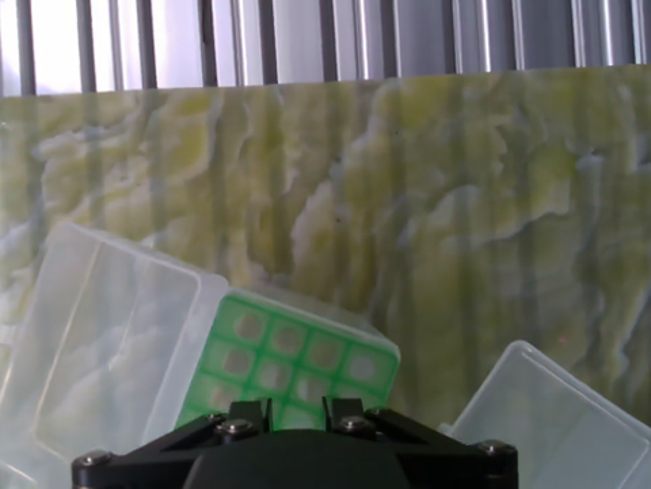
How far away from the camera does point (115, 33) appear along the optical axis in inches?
15.62

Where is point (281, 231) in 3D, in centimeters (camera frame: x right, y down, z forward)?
(-2.9, -0.8, 39.8)

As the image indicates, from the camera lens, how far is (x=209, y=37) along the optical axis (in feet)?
1.307

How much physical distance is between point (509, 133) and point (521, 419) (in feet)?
0.603

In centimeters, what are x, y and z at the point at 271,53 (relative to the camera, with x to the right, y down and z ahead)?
(-3.5, -12.5, 40.0)

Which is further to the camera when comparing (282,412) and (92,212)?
(92,212)

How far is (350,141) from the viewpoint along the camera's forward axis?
0.399 meters

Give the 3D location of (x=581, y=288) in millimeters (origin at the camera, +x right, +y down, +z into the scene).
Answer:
(165, 28, 404)

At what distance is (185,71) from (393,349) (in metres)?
0.238

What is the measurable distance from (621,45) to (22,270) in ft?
1.367

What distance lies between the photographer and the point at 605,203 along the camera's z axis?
404mm

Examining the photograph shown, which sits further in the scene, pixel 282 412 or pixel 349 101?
pixel 349 101

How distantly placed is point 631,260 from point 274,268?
0.757 feet

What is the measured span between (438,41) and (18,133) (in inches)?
11.03

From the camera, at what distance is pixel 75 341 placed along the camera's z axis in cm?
39.4

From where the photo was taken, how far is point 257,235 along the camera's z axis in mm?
398

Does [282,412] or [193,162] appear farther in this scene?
[193,162]

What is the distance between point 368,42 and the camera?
1.318 ft

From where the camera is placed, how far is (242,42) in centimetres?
39.9

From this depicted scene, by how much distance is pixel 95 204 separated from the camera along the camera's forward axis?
1.295ft

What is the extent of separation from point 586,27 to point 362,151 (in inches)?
6.57
